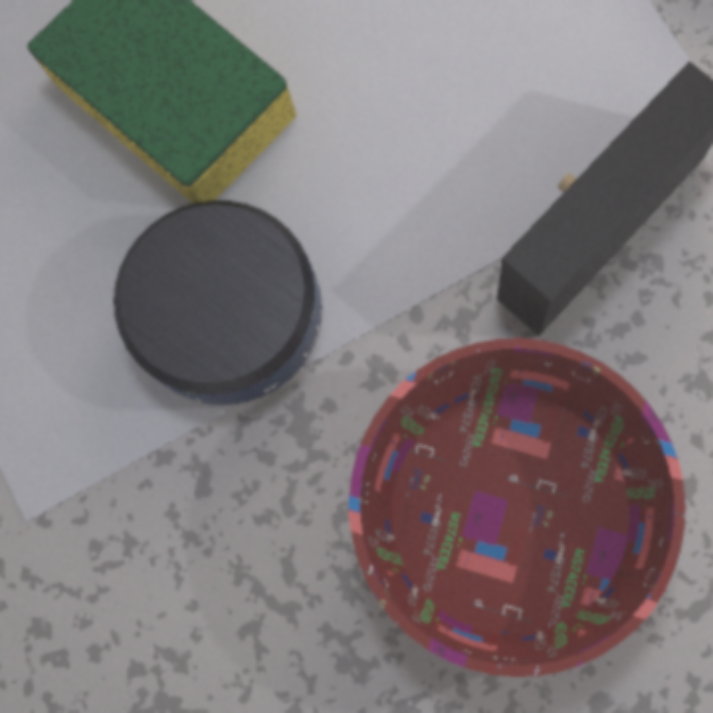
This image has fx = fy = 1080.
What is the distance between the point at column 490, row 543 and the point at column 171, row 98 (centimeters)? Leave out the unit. 23.6
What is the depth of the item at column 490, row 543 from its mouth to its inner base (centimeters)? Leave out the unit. 4.8
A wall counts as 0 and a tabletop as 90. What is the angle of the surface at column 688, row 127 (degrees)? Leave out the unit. 90
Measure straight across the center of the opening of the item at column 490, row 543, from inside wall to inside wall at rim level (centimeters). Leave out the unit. 12.0
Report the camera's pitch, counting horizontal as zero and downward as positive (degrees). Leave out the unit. 76
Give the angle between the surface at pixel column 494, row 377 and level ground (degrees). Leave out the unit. 76
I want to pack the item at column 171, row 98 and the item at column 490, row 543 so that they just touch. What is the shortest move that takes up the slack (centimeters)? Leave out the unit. 13.1
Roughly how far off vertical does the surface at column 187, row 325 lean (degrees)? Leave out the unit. 90
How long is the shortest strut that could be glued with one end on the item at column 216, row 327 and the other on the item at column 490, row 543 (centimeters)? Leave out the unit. 4.8
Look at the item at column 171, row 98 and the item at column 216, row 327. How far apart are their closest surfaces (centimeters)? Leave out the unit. 0.8
